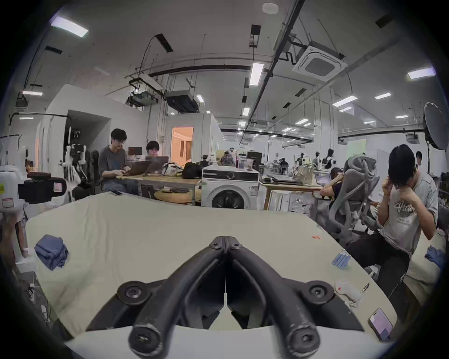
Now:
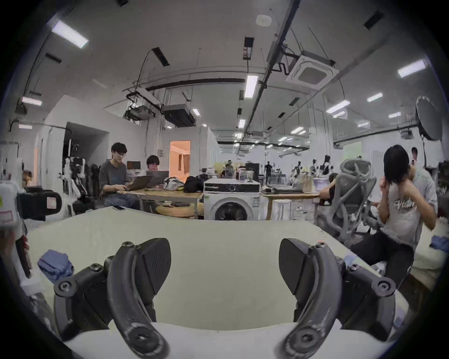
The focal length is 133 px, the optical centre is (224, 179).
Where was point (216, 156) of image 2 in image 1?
[219, 143]
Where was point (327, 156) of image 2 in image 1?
[330, 150]
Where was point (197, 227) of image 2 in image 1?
[192, 214]
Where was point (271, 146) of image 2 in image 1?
[275, 136]
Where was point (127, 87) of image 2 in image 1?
[130, 73]
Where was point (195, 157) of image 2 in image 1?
[197, 144]
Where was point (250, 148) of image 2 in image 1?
[253, 137]
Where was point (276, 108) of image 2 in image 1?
[281, 98]
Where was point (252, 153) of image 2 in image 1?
[255, 142]
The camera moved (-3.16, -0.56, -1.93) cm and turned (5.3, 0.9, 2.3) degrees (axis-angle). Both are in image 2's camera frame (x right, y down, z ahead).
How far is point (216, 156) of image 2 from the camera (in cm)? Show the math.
Same point in image 1: (219, 143)
Lens distortion: small
With the camera's turn undone = (219, 143) rotated by (-5.3, -0.9, -2.3) degrees = (216, 156)
Parallax in x = 216 - 216 = 0 px, too small to triangulate
Depth ≈ 817.5 cm
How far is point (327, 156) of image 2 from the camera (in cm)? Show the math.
Same point in image 1: (330, 150)
Lens distortion: too large to triangulate
Depth ≈ 326.1 cm
